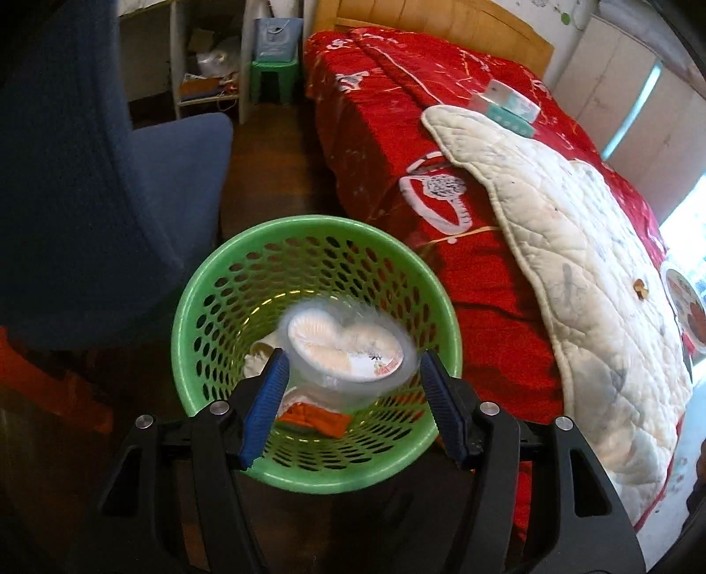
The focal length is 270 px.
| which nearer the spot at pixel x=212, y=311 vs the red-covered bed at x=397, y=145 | spot at pixel x=212, y=311 |
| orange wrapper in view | yep |
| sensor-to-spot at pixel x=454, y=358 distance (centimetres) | 24.2 |
